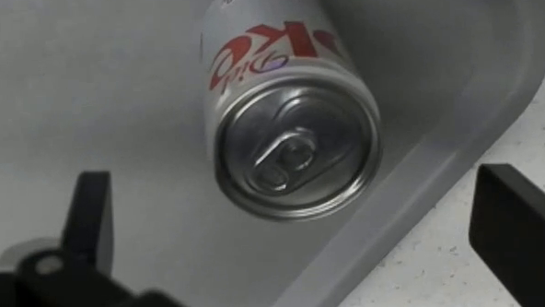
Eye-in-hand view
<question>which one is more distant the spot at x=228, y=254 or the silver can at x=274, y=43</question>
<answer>the spot at x=228, y=254</answer>
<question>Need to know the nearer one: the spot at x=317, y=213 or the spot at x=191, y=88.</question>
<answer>the spot at x=317, y=213</answer>
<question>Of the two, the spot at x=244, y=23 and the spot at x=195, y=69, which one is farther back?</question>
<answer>the spot at x=195, y=69</answer>
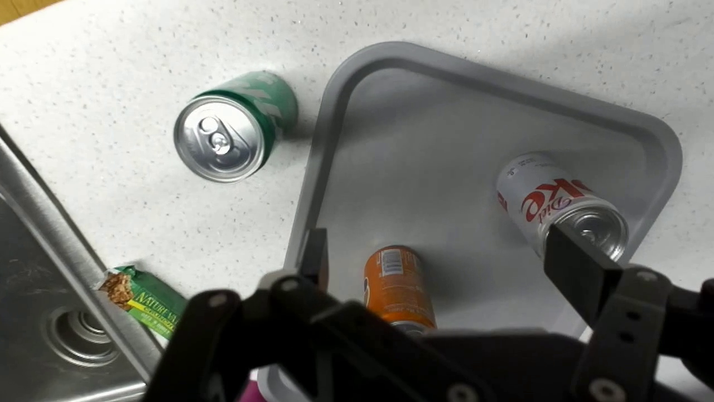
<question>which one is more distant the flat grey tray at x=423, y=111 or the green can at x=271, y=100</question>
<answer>the flat grey tray</answer>
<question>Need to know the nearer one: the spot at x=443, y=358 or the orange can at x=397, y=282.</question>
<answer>the spot at x=443, y=358</answer>
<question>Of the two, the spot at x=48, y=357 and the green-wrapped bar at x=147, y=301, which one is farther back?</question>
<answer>the spot at x=48, y=357</answer>
